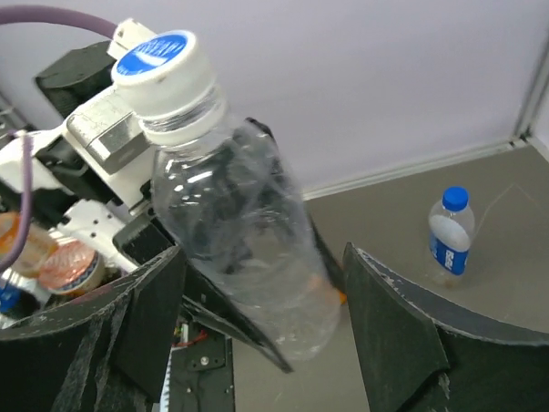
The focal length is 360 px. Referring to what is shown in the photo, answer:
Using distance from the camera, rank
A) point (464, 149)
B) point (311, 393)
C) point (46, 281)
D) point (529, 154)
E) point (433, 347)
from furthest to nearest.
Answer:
point (464, 149) → point (529, 154) → point (46, 281) → point (311, 393) → point (433, 347)

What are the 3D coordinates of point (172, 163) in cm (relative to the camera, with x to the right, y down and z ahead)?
(-3.6, -1.5, 12.4)

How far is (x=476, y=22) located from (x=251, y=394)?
0.757 m

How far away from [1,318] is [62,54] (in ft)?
1.958

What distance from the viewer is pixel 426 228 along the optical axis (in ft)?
2.329

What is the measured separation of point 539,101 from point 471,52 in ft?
0.738

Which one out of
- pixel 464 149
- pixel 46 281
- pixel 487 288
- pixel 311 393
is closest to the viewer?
pixel 311 393

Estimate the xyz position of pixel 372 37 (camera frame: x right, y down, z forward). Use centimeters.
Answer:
(17.5, -30.0, 63.2)

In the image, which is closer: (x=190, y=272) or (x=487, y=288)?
(x=190, y=272)

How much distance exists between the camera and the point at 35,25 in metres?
0.553

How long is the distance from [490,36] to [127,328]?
0.799 meters

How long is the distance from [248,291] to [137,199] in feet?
0.272

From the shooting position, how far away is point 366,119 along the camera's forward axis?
0.769 metres

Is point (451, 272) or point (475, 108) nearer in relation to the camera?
point (451, 272)

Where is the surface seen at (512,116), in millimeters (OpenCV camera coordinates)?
(544, -205, 809)

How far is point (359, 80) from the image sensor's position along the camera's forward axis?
0.695 m

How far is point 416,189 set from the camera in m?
0.775

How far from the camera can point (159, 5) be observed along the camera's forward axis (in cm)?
54.9

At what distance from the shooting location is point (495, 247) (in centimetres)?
65.3

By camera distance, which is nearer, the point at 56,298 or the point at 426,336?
the point at 426,336

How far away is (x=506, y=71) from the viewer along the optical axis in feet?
2.356

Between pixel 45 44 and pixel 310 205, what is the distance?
1.894 feet

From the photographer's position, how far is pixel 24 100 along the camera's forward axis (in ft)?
2.116
